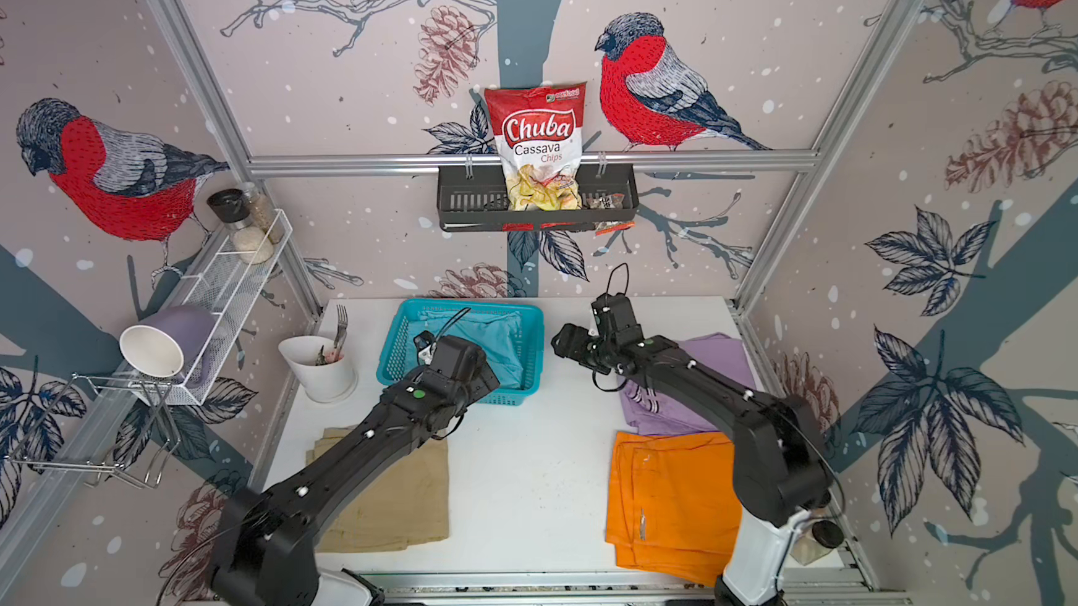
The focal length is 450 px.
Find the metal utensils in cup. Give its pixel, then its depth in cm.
(335, 353), 102.0 cm
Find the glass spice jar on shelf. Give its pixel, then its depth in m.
(265, 212), 0.875 m
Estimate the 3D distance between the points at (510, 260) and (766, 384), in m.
0.705
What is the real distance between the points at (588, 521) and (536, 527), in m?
0.100
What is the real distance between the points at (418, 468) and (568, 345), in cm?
39.5
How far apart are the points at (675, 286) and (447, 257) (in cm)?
63.0
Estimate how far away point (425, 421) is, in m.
0.579
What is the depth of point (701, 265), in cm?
120.6
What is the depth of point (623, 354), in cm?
70.4
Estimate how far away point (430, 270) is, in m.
1.211
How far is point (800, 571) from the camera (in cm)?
81.9
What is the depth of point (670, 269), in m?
1.217
